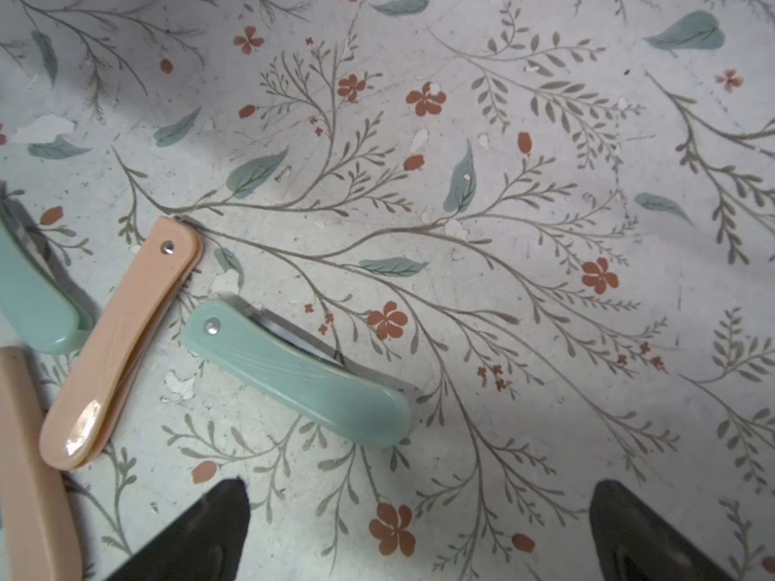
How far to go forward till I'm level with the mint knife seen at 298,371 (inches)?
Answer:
2.0
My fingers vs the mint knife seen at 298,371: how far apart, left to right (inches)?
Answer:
left 1.9
